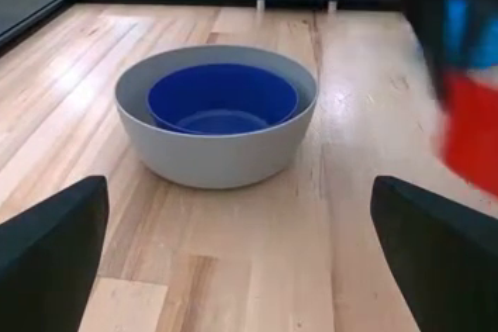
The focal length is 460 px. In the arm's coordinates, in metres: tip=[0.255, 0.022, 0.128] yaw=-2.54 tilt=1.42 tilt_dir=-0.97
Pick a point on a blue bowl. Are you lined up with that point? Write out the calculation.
Blue bowl: pixel (221, 94)
Going straight down, the gripper lands: below the image
Error right in the image ~ 0.005 m
Error up in the image ~ 0.278 m
Image right, in the arm's axes = (cos(yaw), sin(yaw)) = (cos(-2.54), sin(-2.54)) = (-0.824, -0.566)
Image up, in the arm's axes = (-sin(yaw), cos(yaw)) = (0.566, -0.824)
Move = error right * image right + error up * image up = 0.005 * (-0.824, -0.566) + 0.278 * (0.566, -0.824) = (0.153, -0.232) m
Goal = tip + move = (0.255, 0.022) + (0.153, -0.232) = (0.408, -0.210) m
Distance to move = sqrt(0.153**2 + (-0.232)**2) = 0.278 m
Lined up (within 0.02 m)? 0.278 >= 0.02, so no
